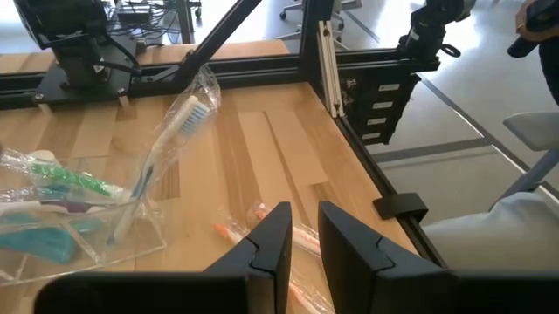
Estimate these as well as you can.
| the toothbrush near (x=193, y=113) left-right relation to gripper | left |
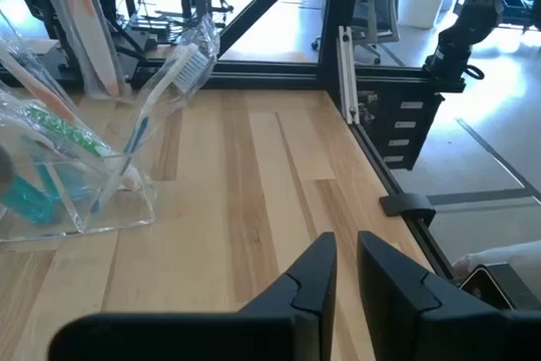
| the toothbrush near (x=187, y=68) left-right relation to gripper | left |
